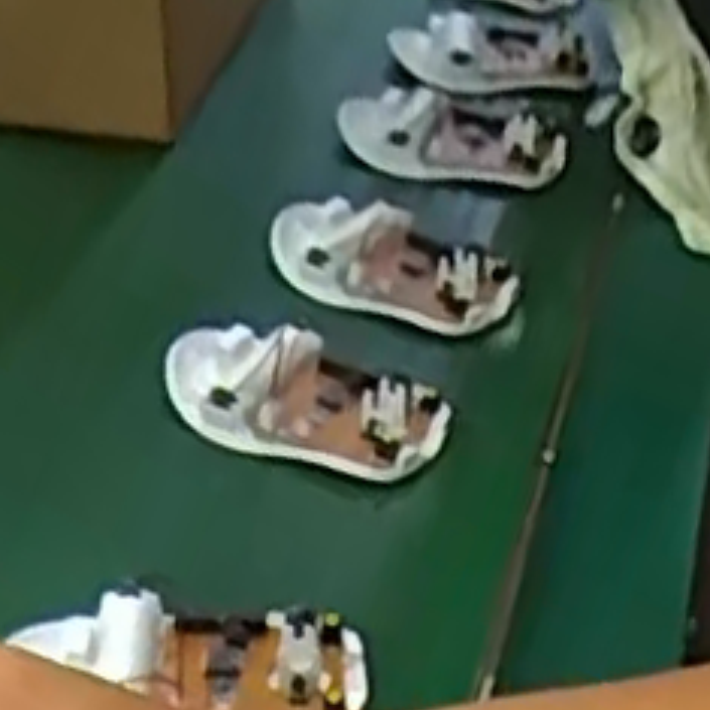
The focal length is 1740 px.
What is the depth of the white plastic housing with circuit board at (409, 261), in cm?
65.9
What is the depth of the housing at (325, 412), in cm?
58.4
